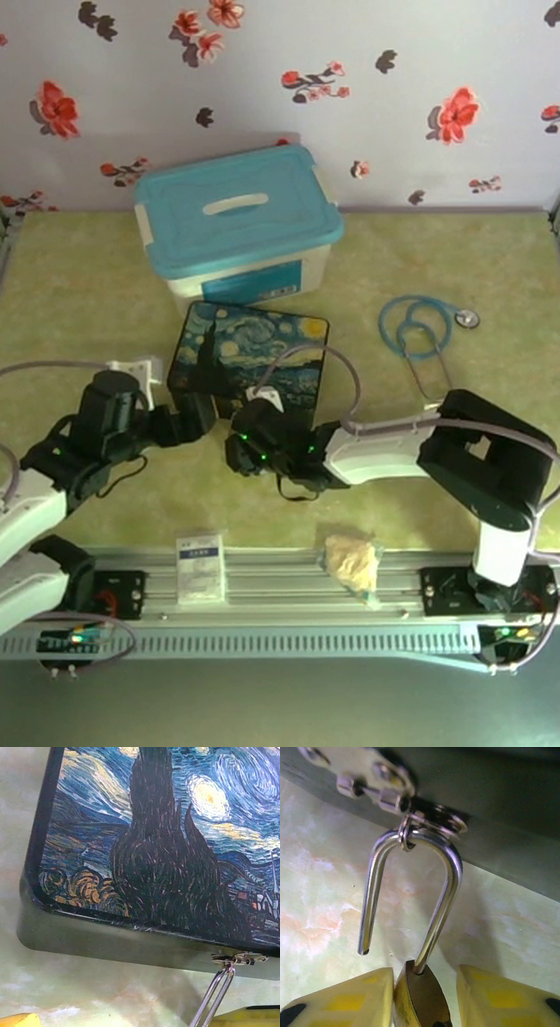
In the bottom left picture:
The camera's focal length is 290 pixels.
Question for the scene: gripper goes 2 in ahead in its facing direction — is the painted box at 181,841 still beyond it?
yes
